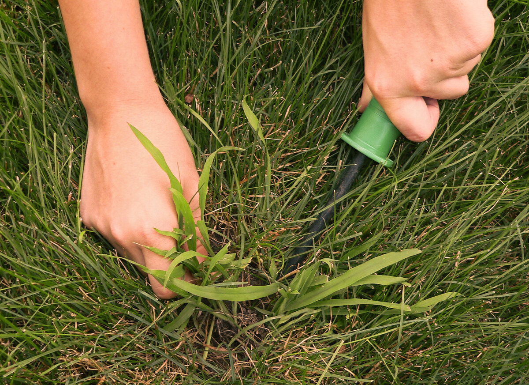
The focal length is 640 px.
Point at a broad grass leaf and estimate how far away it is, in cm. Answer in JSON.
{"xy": [216, 289], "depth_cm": 42.5}
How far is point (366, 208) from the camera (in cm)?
49.1
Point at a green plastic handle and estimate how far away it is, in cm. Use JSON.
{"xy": [373, 134], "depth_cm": 48.3}
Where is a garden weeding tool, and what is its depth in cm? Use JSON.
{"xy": [367, 145], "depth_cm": 48.6}
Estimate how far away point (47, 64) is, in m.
0.503
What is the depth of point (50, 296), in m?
0.441
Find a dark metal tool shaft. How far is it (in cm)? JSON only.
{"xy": [325, 215], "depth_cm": 48.4}
